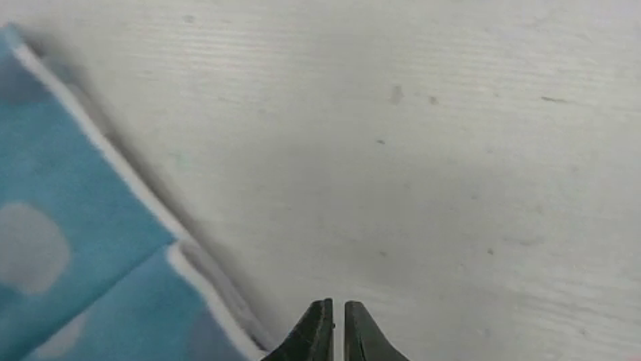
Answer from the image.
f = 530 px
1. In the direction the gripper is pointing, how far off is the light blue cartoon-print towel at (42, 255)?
Still 74 mm.
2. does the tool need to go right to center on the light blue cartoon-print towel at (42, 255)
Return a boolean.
false
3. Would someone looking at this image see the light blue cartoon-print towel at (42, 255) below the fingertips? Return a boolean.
False.
